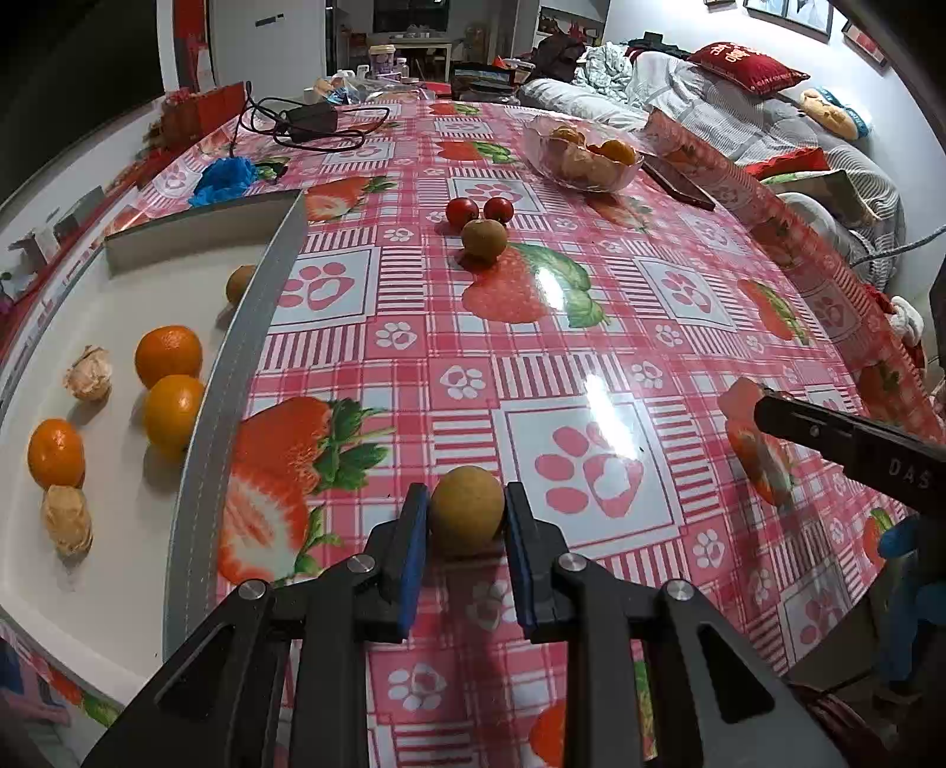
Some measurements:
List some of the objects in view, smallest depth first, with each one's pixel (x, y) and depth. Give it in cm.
1. orange tangerine: [172, 405], 10.5 cm
2. red cherry tomato: [459, 211], 21.8 cm
3. red cherry tomato: [499, 209], 22.5 cm
4. blue plastic bag: [225, 179], 25.2 cm
5. clear plastic bowl: [571, 166], 26.9 cm
6. black power adapter: [320, 120], 34.2 cm
7. black smartphone: [680, 188], 34.9 cm

